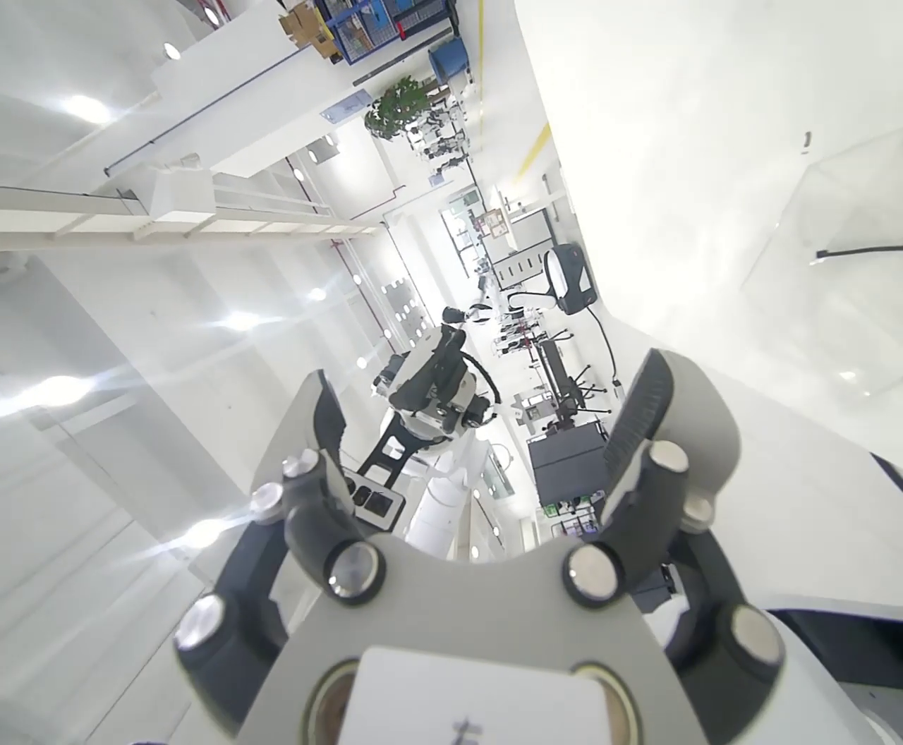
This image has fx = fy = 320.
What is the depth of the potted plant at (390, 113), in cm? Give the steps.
Actual size ≈ 106.6 cm
Edge pixels: (370, 132), (424, 84)
Size in the image = √((424 − 370)² + (132 − 84)²) = 72 px
Distance from the camera = focal length × actual size ÷ size in the image = 320 × 106.6 ÷ 72 = 473.8 cm
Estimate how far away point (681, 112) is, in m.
0.26
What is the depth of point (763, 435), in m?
1.43
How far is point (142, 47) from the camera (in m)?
4.00
